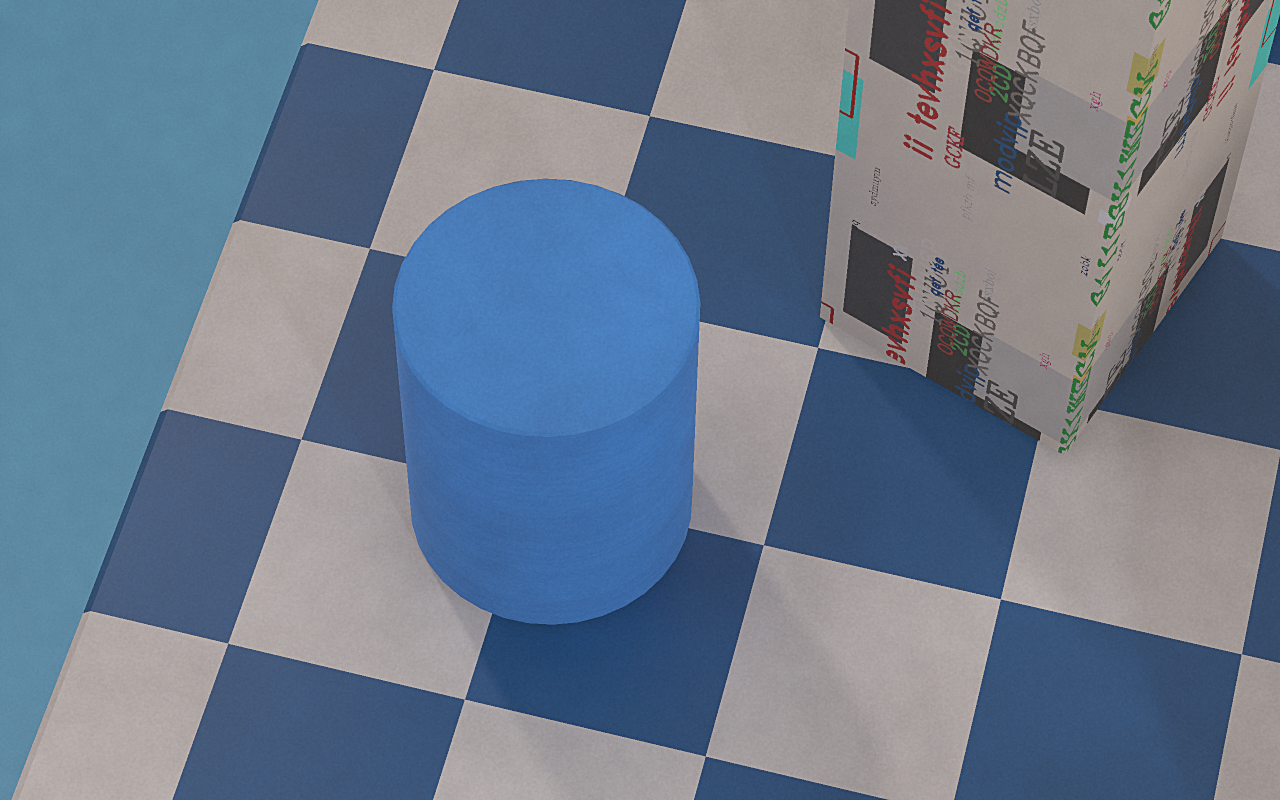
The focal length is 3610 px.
I'd like to know the width of the cylinder. (in millimeters)
Approx. 60 mm.
